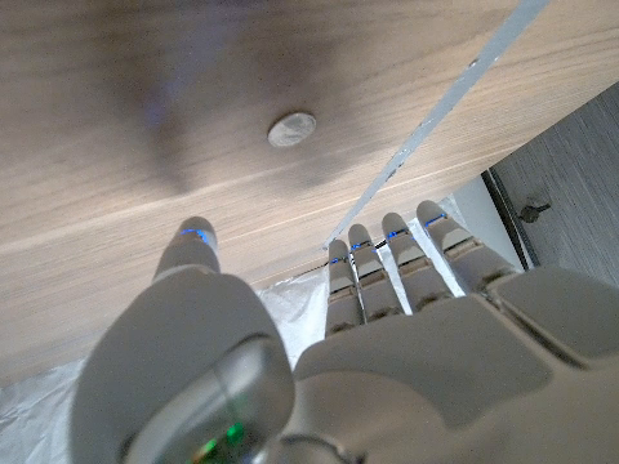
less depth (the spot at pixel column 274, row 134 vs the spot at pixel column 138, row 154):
The spot at pixel column 138, row 154
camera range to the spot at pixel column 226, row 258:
0.32 meters
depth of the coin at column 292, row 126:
0.13 meters
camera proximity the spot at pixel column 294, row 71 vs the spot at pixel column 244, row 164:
The spot at pixel column 294, row 71
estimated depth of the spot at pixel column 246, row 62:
0.09 meters
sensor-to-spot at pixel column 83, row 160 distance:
0.11 meters
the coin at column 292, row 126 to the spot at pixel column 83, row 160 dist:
0.08 meters
